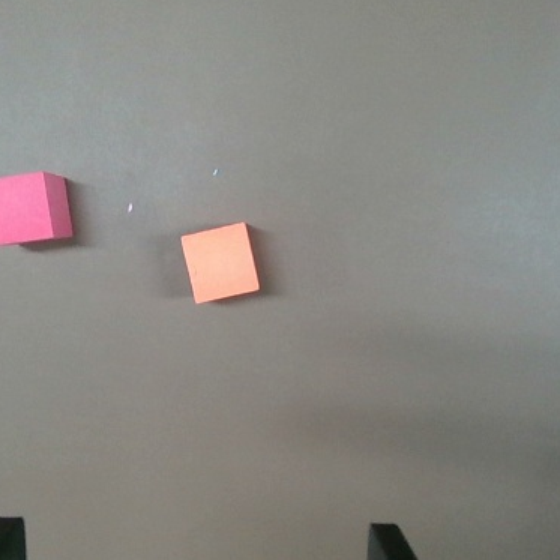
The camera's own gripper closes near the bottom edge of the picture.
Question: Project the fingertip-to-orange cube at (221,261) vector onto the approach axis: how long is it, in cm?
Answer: About 36.5 cm.

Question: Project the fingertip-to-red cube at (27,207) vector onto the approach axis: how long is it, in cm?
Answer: About 36.7 cm.

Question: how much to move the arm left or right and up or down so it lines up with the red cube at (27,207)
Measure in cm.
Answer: Left 17.5 cm, then up 14.2 cm.

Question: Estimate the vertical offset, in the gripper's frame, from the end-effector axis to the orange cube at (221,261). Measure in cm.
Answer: Up 9.3 cm.

